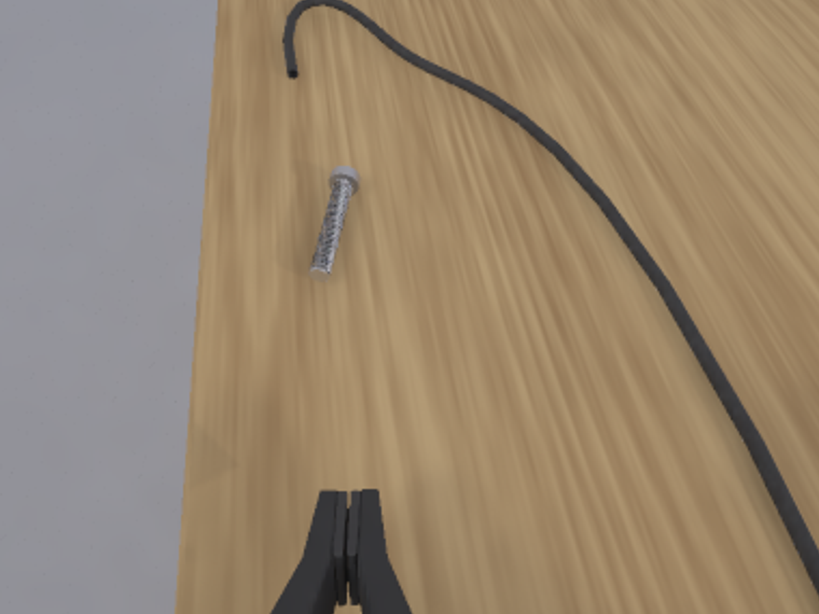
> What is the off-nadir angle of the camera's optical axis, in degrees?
34
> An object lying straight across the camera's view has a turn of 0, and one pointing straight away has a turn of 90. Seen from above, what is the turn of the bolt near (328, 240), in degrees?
83
